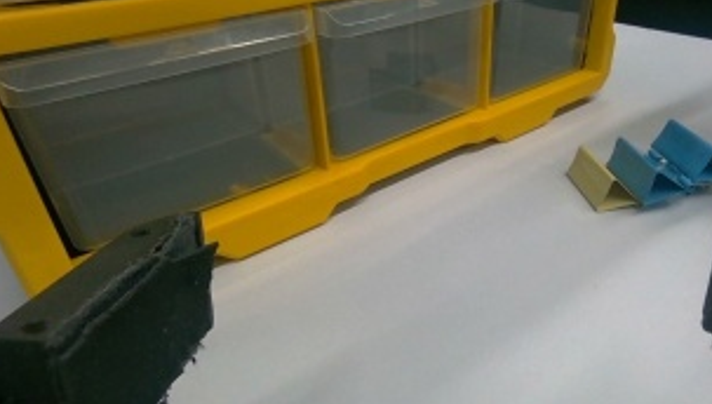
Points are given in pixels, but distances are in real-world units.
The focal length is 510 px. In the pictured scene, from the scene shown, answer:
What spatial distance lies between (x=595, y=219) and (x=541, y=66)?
143mm

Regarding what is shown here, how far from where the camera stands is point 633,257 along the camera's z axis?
0.23m

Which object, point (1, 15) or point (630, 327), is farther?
point (630, 327)

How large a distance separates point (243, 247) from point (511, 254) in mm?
129

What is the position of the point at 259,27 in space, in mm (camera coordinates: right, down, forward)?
(-39, -73, 216)

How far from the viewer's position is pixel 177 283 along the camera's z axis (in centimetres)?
8.2

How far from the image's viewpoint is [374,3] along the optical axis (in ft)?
0.79

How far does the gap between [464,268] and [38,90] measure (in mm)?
179

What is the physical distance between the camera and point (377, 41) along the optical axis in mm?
260

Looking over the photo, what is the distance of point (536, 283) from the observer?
0.22 metres

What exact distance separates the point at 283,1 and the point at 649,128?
0.896 ft

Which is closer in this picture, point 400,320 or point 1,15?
point 1,15

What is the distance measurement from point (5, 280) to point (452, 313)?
20.8cm

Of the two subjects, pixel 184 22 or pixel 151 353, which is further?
pixel 184 22

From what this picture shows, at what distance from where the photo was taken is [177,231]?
0.280 ft

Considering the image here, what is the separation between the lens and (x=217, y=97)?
0.23m

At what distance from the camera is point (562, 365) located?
18.4cm

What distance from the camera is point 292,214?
0.26 m

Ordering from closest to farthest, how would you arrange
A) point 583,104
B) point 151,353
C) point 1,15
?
point 151,353, point 1,15, point 583,104

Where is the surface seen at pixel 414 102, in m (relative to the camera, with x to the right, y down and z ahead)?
(0.035, -0.058, 0.295)

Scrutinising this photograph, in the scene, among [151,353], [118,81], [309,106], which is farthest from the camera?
[309,106]

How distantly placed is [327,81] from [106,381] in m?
0.20

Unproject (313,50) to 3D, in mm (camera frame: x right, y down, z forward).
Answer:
(-19, -70, 238)
